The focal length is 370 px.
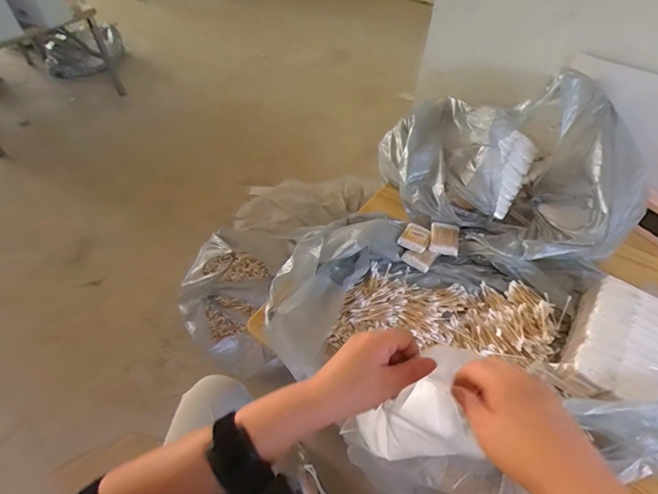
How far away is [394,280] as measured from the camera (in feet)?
2.334

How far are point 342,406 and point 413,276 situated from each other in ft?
1.412

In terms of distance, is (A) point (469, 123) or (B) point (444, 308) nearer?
(B) point (444, 308)

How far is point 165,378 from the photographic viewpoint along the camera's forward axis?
47.93 inches

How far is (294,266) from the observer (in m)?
0.656

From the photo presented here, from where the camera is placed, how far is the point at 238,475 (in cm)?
30.5

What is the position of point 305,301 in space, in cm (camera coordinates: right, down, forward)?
(-4.2, 9.5, 64.5)

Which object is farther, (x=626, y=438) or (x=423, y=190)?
(x=423, y=190)

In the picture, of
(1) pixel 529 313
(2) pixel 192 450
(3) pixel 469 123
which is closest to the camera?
(2) pixel 192 450

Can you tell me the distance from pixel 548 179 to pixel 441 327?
409mm

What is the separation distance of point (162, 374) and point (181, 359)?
0.072 m

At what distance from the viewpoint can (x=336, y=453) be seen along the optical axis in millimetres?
943

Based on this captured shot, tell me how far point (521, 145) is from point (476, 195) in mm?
172

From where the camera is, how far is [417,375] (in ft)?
1.160

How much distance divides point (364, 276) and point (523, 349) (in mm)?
294

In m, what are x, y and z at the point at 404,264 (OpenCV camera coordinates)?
(0.153, 0.035, 0.739)

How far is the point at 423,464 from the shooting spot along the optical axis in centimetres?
52.8

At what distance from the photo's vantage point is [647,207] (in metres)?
0.730

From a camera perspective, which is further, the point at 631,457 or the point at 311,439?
the point at 311,439

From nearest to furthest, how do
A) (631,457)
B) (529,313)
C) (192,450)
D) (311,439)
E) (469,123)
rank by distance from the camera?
(192,450), (631,457), (529,313), (469,123), (311,439)

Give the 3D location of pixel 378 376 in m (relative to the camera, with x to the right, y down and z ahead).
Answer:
(0.046, 0.119, 0.337)

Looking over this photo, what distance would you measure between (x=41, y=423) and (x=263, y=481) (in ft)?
3.845

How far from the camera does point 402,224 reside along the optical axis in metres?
0.790
